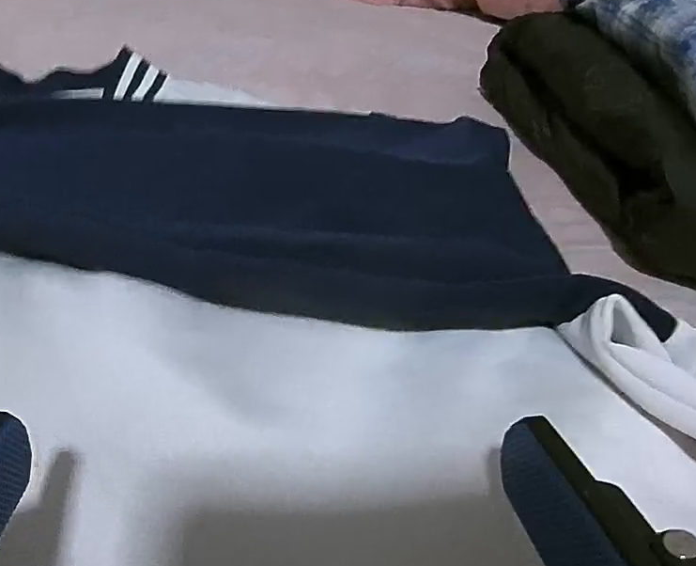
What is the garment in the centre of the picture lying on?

The garment is lying on a pale pink fabric surface.

What's the camera's distance to the navy-and-white sweatshirt at (169, 377)?

14.5 cm from the camera.

The pink bed at (169, 21) to the navy-and-white sweatshirt at (169, 377), how far?

Looks like 51.1 cm.

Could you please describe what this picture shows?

A two-tone garment is spread out on a soft surface between the two jaws of a gripper, with other folded fabric items near the upper right corner.

Identify whichever of the pink bed at (169, 21) and pixel (415, 429) lies farther from the camera.

I'd go with the pink bed at (169, 21).

Length of the straight line joining pixel (275, 483) and pixel (415, 429)?

approx 4.0 cm

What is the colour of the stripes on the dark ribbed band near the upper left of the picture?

White

